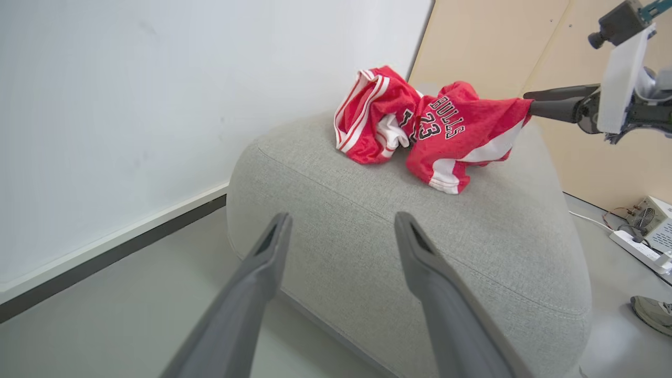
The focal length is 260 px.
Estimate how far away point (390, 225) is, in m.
0.320
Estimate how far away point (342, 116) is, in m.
0.421
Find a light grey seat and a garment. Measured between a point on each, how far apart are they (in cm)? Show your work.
Light grey seat: at (500, 230), depth ≈ 31.8 cm
Garment: at (460, 129), depth ≈ 32.4 cm
Difference in the image plane ≈ 13.7 cm
Depth difference = 32.4 - 31.8 = 0.6 cm
Total distance = √(difference in the image plane² + depth difference²) = √(13.7² + 0.6²) = 13.7 cm
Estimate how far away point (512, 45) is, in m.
1.006
